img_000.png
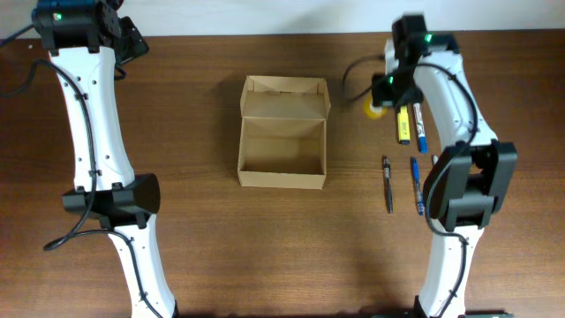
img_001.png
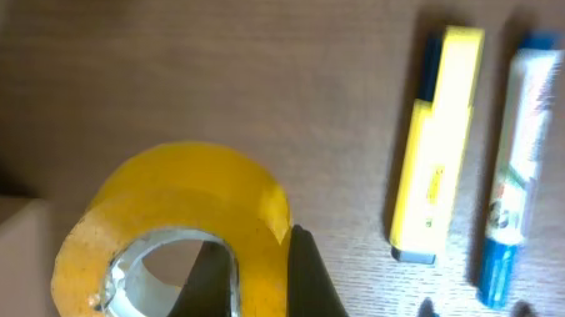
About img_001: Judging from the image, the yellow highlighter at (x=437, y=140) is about five inches long.
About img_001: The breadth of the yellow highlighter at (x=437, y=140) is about one inch.
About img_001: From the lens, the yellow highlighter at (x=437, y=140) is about seven inches away.
